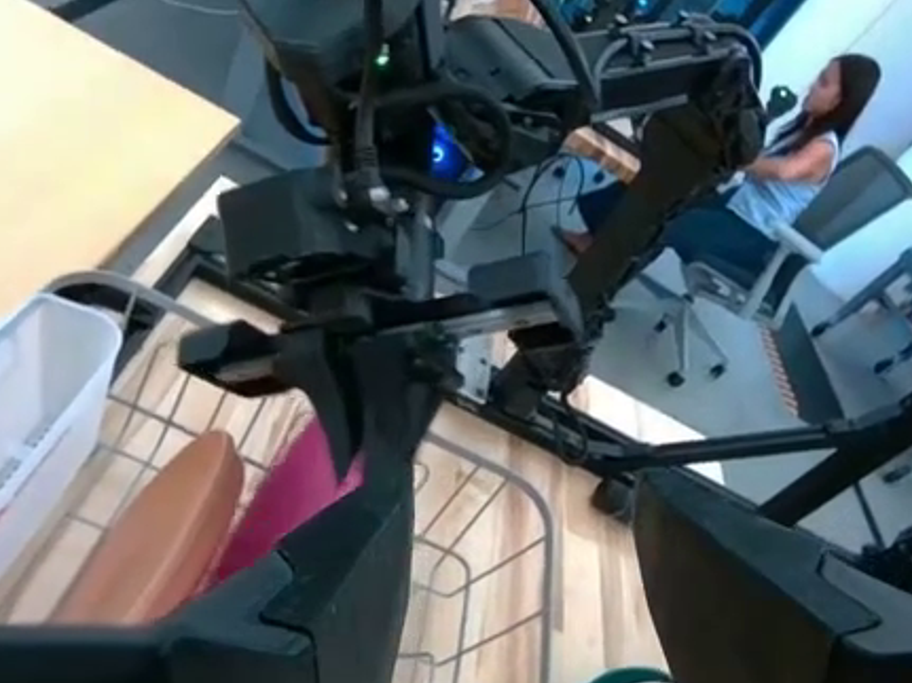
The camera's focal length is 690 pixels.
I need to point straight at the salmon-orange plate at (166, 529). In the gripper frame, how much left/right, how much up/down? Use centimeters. 16.1 centimeters left; 13.4 centimeters down
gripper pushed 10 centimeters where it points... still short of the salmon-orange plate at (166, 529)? yes
